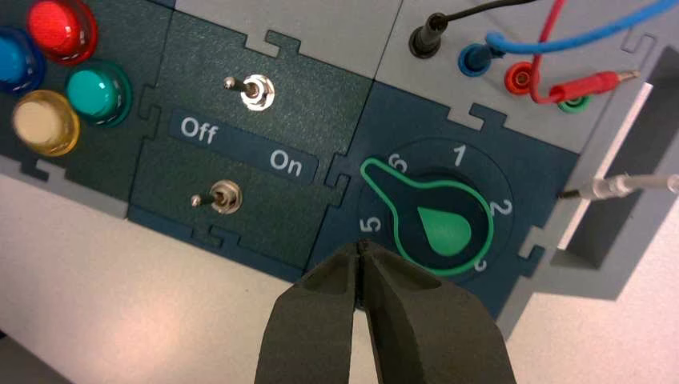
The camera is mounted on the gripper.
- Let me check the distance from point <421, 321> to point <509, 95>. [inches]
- 4.6 inches
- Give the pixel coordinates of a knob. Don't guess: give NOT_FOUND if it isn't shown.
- <433, 225>
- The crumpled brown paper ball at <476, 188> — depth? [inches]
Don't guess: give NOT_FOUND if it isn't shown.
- NOT_FOUND
